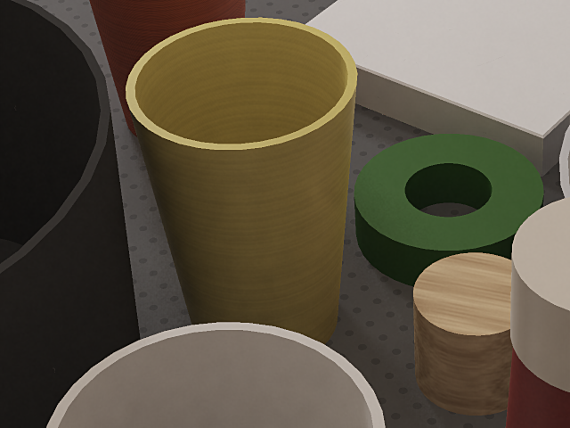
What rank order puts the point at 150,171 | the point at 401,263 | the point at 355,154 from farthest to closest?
1. the point at 355,154
2. the point at 401,263
3. the point at 150,171

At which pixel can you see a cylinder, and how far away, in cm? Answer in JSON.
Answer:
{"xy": [464, 333], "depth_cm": 53.4}

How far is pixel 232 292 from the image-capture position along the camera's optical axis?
0.552 m

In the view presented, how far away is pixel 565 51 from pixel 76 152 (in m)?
0.218

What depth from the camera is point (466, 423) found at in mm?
553

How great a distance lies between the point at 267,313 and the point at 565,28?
0.699 ft

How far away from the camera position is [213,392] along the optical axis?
0.466m

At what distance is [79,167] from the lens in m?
0.577

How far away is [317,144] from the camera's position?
51.6cm

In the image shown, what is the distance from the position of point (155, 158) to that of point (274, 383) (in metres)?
0.099

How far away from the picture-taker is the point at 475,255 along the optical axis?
0.563 meters

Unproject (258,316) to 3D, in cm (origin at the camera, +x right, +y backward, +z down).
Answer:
(-0.9, -55.9, 3.4)

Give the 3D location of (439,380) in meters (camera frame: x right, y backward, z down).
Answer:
(0.051, -0.551, 0.054)

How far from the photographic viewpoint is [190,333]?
1.493 ft

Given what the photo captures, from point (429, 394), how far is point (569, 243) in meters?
0.301

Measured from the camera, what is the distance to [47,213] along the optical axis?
613 mm

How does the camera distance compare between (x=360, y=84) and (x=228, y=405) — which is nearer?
(x=228, y=405)

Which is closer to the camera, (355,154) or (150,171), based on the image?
(150,171)

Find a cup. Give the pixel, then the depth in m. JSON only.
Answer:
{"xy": [256, 196], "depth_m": 0.520}
